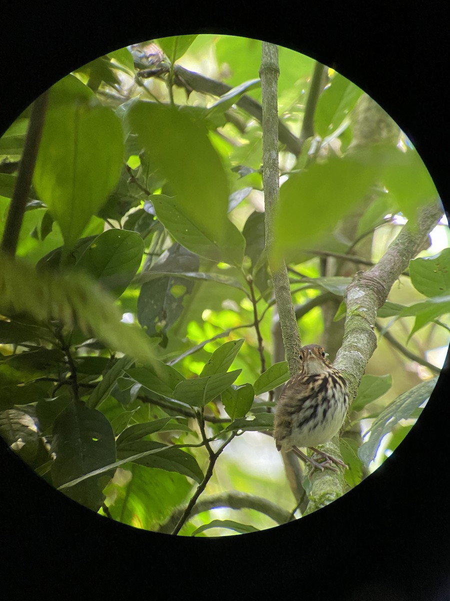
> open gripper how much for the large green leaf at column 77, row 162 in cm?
About 6.1 centimetres across.
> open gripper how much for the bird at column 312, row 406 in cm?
About 7.0 centimetres, judging by the image.
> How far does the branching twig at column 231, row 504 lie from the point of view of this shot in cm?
Somewhere near 81.0 centimetres.
